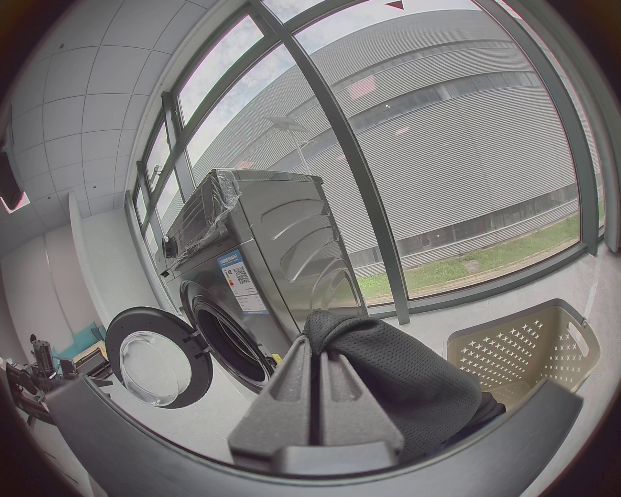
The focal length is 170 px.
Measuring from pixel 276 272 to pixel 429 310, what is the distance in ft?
3.204

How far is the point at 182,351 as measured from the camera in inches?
18.11

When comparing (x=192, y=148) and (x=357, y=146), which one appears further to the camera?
(x=192, y=148)

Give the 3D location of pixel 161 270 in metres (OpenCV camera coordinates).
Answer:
(-0.522, 0.078, 0.461)

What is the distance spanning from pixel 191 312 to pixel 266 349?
397mm

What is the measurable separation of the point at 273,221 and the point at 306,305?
0.171 m

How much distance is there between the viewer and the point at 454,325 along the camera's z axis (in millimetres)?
634

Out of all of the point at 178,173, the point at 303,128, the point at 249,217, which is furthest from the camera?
the point at 178,173

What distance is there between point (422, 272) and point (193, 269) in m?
1.060

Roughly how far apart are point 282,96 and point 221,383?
1.902m

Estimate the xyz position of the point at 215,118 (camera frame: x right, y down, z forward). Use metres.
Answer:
(-0.827, -1.121, 1.102)

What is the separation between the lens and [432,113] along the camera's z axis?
22.80 inches

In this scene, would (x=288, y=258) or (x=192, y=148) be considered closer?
(x=288, y=258)

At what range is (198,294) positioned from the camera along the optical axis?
393mm

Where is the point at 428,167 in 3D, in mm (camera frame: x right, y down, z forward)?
(591, -406, 687)

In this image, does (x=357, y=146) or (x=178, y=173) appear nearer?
(x=357, y=146)

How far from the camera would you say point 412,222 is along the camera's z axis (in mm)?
809

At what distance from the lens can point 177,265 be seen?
36.5 centimetres

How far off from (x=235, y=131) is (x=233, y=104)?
24.4 cm

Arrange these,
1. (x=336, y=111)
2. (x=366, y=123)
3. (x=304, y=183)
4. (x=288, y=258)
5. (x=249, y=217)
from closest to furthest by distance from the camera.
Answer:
(x=249, y=217) < (x=288, y=258) < (x=304, y=183) < (x=336, y=111) < (x=366, y=123)

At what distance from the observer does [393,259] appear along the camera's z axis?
75.8cm

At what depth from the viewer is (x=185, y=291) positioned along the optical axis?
441 mm

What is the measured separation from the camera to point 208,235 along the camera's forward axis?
23.7 centimetres
